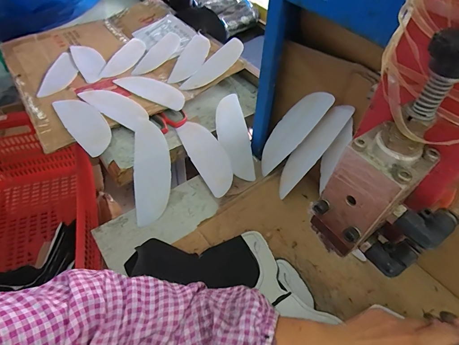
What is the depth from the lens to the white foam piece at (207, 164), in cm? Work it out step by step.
Opposite edges: (186, 121), (229, 189)
Physical size across the view ≈ 16.1 cm
Size in pixels = sqrt((229 - 186)^2 + (189 - 121)^2) = 80 px
Focal length ≈ 300 px
Distance from the camera = focal length * physical size / size in pixels = 300 * 16.1 / 80 = 60.4 cm
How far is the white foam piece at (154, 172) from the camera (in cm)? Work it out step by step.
Opposite edges: (147, 119), (147, 224)
Physical size across the view ≈ 20.5 cm
Size in pixels = 224 - 119 = 105 px
Distance from the camera = focal length * physical size / size in pixels = 300 * 20.5 / 105 = 58.6 cm
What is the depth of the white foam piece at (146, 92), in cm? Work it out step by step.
Opposite edges: (115, 79), (183, 106)
Physical size across the view ≈ 17.1 cm
Size in pixels = sqrt((183 - 115)^2 + (106 - 79)^2) = 73 px
Distance from the camera = focal length * physical size / size in pixels = 300 * 17.1 / 73 = 70.3 cm
